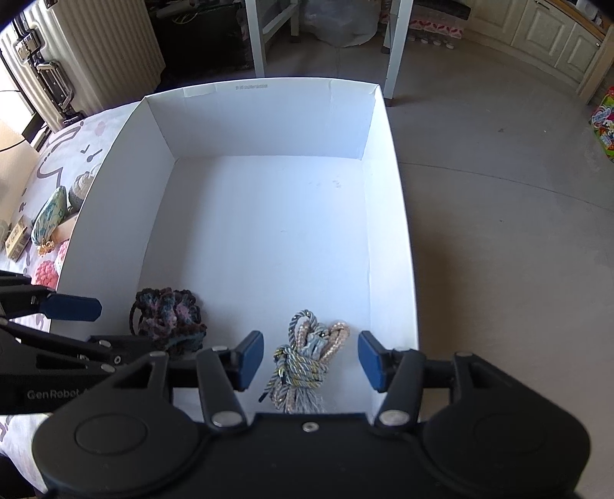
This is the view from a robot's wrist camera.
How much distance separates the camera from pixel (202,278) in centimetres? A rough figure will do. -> 29
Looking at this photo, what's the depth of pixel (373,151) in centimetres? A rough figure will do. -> 28
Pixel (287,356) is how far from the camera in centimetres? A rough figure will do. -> 23
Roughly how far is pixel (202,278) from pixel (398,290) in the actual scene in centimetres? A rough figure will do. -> 20
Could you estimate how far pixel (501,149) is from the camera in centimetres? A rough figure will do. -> 61
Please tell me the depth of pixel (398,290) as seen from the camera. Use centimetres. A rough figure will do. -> 19
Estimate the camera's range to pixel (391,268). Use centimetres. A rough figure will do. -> 21
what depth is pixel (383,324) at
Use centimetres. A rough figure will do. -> 22
